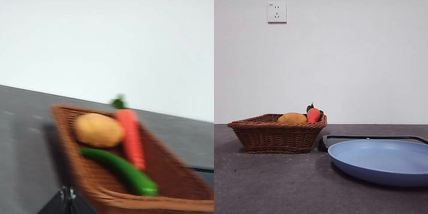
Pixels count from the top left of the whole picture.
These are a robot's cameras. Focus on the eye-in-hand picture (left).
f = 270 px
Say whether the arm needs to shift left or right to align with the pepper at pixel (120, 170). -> Right.
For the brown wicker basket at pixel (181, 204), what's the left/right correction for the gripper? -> Right: 13.3 cm.
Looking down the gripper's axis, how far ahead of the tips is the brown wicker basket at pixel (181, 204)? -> 15.5 cm.
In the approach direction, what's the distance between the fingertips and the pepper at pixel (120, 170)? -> 25.8 cm.
